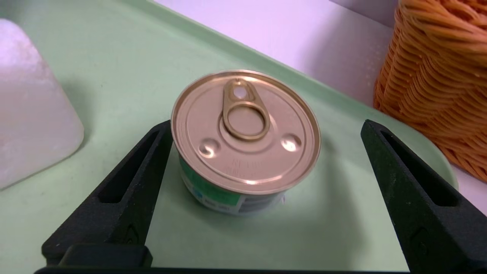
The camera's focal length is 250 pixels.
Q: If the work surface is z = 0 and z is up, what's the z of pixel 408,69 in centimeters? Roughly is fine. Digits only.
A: 5
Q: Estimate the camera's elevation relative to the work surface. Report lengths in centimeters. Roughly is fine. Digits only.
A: 12
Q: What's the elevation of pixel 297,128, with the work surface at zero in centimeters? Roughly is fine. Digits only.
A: 4
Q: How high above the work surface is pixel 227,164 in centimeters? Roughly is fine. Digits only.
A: 4
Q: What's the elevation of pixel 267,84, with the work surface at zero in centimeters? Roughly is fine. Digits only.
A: 4
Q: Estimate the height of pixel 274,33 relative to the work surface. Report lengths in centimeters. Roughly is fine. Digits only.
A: 0
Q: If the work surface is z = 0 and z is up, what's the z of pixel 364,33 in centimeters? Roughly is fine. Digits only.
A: 0
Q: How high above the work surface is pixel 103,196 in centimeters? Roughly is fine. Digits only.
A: 4
